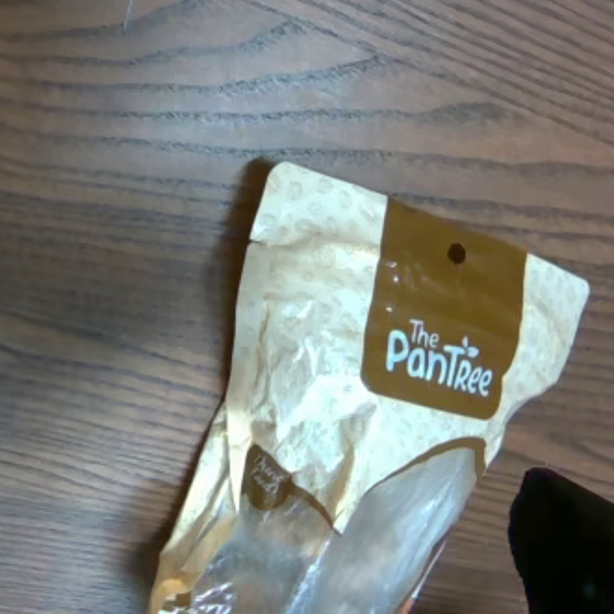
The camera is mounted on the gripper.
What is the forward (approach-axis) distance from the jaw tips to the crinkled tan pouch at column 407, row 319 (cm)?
11 cm

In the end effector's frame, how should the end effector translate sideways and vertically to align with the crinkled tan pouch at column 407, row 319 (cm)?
right by 6 cm / down by 3 cm

